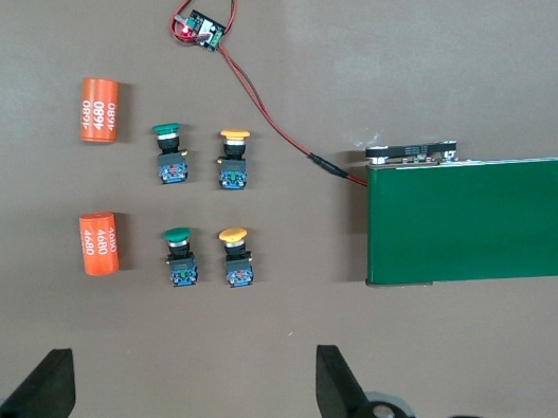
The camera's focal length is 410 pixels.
Operator: Would it be wrong to say the green-capped button at (179, 234) is in the right half of the picture?
Robot: Yes
Operator: From the camera's perspective, if the gripper moves sideways to knock the green-capped button at (179, 234) aside, is the gripper side closest to the green-capped button at (179, 234) its right or left?
Robot: Left
